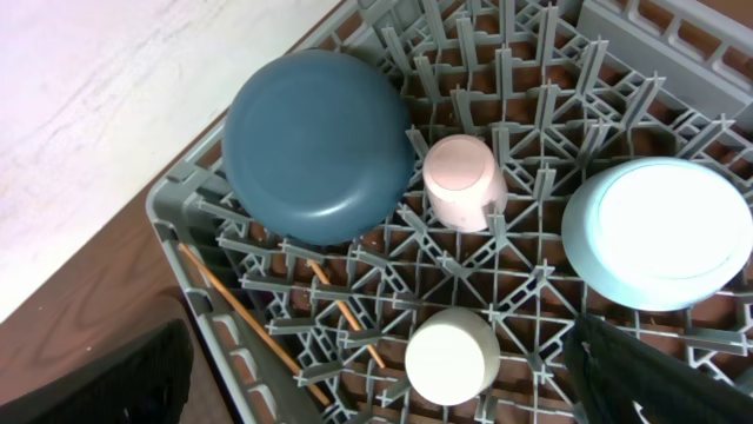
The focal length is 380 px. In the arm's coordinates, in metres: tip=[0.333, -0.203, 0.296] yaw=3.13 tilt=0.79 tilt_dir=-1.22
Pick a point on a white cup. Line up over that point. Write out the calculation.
White cup: pixel (453, 346)
Spot straight below the gripper: (466, 335)
Offset right in the picture ~ -0.010 m
Offset up in the picture ~ -0.008 m
Picture right, in the arm's axes = (cos(yaw), sin(yaw)) = (cos(3.13), sin(3.13)) = (-1.000, 0.012)
Picture up, in the arm's axes = (-sin(yaw), cos(yaw)) = (-0.012, -1.000)
Move = offset right * picture right + offset up * picture up = -0.010 * (-1.000, 0.012) + (-0.008) * (-0.012, -1.000) = (0.010, 0.008) m
Goal = tip + move = (0.333, -0.203) + (0.010, 0.008) = (0.343, -0.195) m
Distance to move = sqrt(0.010**2 + 0.008**2) = 0.013 m
Lined up before moving (within 0.02 m)? 0.013 < 0.02, so yes
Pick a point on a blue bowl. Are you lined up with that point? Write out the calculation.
Blue bowl: pixel (318, 151)
Spot straight below the gripper: (466, 335)
Offset right in the picture ~ -0.123 m
Offset up in the picture ~ 0.160 m
Picture right, in the arm's axes = (cos(yaw), sin(yaw)) = (cos(3.13), sin(3.13)) = (-1.000, 0.012)
Picture up, in the arm's axes = (-sin(yaw), cos(yaw)) = (-0.012, -1.000)
Move = offset right * picture right + offset up * picture up = -0.123 * (-1.000, 0.012) + 0.160 * (-0.012, -1.000) = (0.121, -0.161) m
Goal = tip + move = (0.333, -0.203) + (0.121, -0.161) = (0.454, -0.364) m
Distance to move = sqrt(0.121**2 + (-0.161)**2) = 0.201 m
Lined up (within 0.02 m)? 0.201 >= 0.02, so no
